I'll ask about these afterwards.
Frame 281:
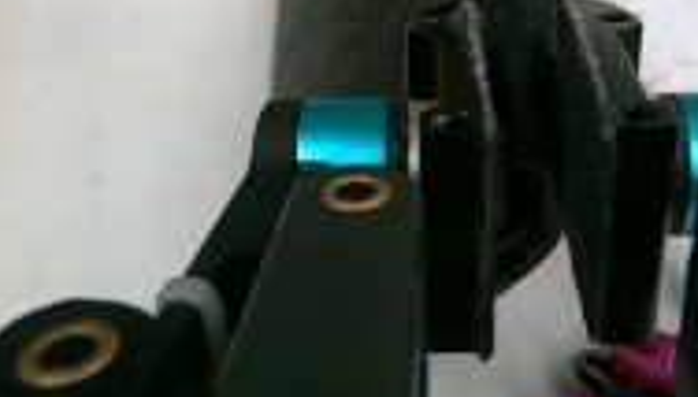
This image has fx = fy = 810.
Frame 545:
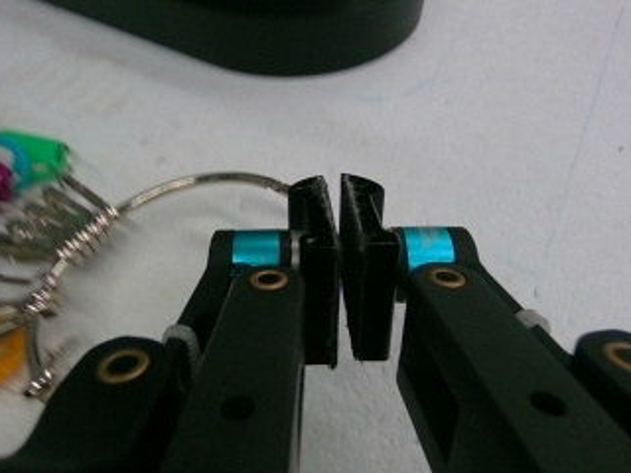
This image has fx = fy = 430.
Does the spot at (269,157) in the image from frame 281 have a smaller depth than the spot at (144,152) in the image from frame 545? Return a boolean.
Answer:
true
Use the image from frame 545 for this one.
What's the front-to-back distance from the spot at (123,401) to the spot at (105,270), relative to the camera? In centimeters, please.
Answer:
around 9.4 cm
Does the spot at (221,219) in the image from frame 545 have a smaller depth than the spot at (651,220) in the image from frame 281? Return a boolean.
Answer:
false
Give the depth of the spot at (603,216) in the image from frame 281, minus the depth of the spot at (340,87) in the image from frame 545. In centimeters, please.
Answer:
-12.0 cm
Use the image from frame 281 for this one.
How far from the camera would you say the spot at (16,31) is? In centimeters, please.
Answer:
around 24.5 cm
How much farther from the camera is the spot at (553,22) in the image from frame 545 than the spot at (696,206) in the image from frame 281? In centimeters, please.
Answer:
16.7 cm
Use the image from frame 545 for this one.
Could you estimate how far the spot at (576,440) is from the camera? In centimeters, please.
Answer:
around 4.5 cm
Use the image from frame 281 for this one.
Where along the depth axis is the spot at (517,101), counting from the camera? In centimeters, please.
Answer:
around 10.6 cm
